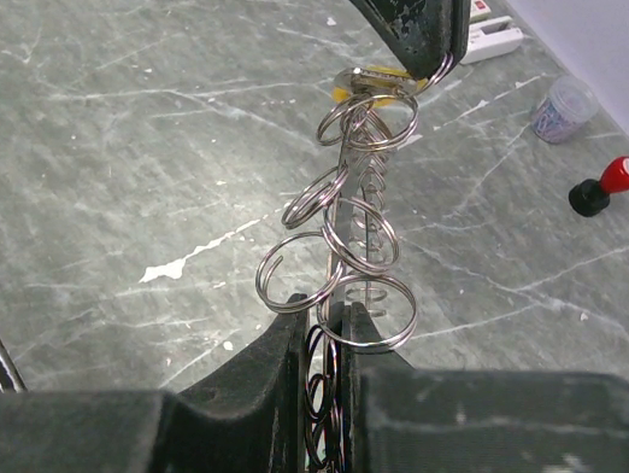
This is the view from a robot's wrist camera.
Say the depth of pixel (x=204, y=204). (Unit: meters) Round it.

0.44 meters

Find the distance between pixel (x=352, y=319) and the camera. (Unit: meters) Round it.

0.12 meters

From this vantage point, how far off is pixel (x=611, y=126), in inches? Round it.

24 inches

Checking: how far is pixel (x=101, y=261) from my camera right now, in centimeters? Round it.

40 centimeters

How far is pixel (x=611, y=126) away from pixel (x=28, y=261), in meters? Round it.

0.68 meters

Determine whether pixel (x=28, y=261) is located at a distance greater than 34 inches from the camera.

no

